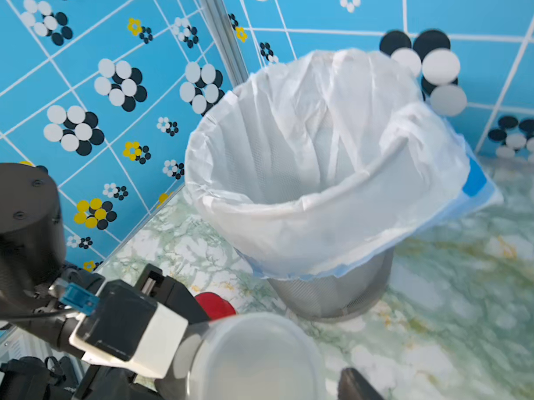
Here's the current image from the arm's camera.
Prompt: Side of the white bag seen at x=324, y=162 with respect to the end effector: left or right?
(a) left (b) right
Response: b

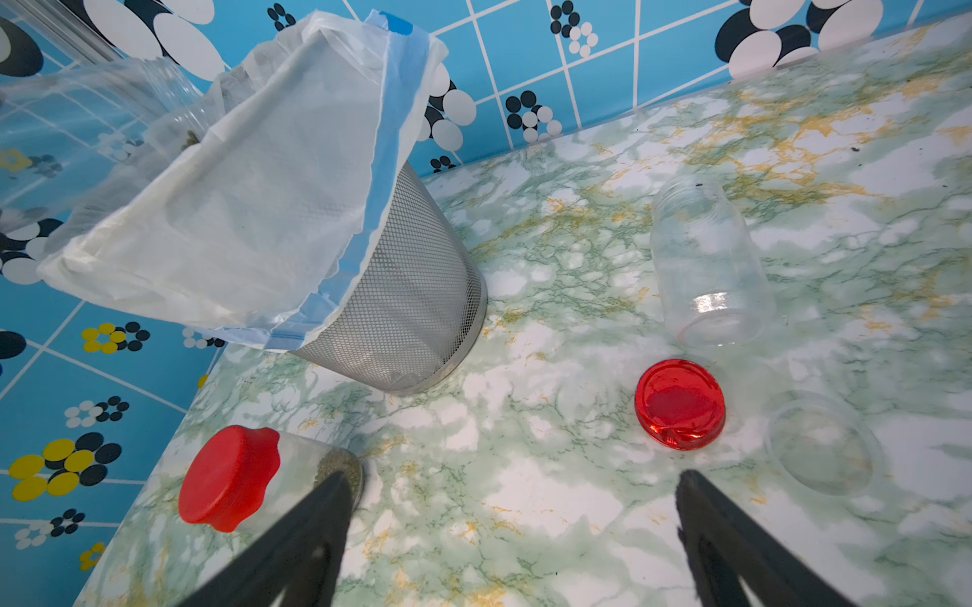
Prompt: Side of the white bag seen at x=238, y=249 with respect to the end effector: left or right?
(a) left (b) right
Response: a

